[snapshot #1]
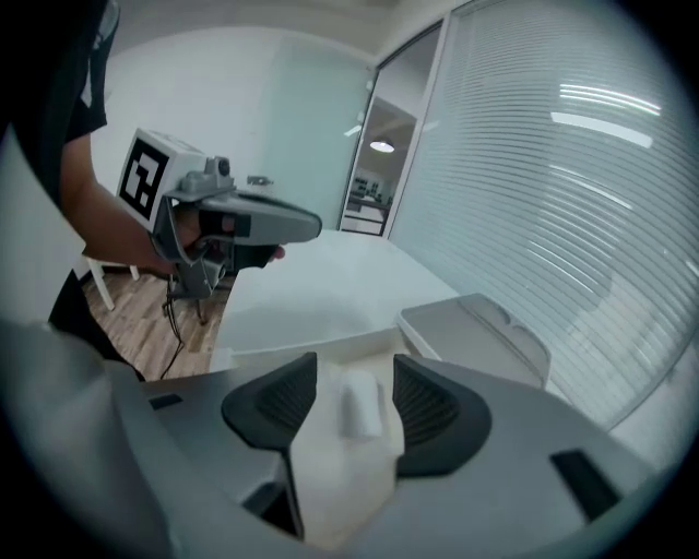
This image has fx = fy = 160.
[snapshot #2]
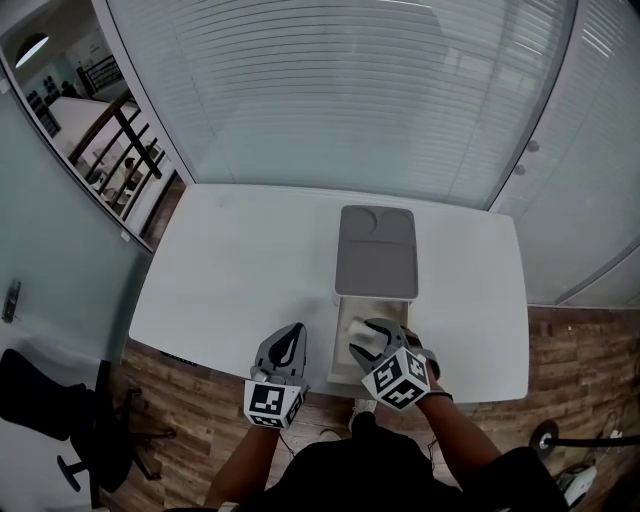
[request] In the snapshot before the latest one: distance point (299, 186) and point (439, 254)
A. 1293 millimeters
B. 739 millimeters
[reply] A.
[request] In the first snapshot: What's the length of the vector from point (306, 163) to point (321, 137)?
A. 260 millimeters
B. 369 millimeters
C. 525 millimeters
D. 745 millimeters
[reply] A.
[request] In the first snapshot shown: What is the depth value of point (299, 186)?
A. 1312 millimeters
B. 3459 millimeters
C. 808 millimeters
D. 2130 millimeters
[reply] A.
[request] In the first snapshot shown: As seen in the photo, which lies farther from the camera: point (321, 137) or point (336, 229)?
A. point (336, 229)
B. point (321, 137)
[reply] A.
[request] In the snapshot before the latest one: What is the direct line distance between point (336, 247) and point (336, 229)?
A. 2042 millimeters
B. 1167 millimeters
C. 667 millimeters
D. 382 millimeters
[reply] B.
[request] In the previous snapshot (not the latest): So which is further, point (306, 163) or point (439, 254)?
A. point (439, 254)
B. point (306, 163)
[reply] B.
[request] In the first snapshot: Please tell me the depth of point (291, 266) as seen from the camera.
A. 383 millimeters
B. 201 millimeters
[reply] A.
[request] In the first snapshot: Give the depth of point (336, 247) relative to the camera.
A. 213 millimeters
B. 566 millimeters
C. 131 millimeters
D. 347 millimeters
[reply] B.
